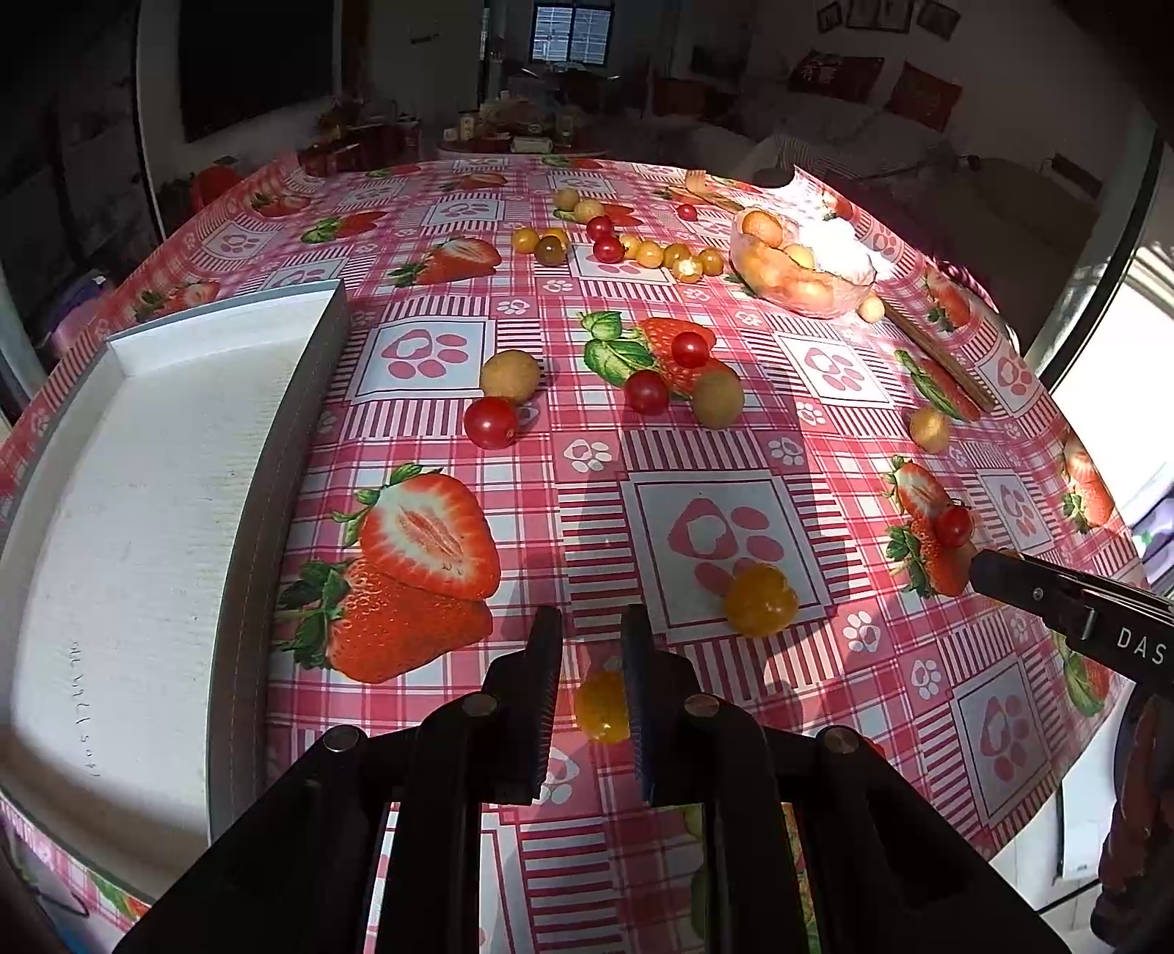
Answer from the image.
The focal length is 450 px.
If a flash went off at the camera, which object would its light reach first, the red cherry tomato seen at (491, 419) or the yellow tomato seen at (601, 707)?

The yellow tomato

With view-space z negative in front of the camera, would the red cherry tomato seen at (491, 419) or the yellow tomato seen at (601, 707) have a z of smaller magnitude? Answer the yellow tomato seen at (601, 707) or the red cherry tomato seen at (491, 419).

The yellow tomato

If the image is read out row by row starting from the top, is the brown round fruit seen at (511, 376) reached after the yellow tomato seen at (601, 707)?

No

